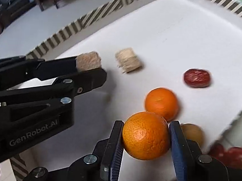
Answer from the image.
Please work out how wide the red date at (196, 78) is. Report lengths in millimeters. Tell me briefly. 20 millimetres
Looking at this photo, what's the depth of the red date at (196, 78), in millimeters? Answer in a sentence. I'd estimate 168 millimetres.
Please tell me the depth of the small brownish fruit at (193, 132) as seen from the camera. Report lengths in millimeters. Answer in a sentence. The camera is 130 millimetres from the small brownish fruit at (193, 132).
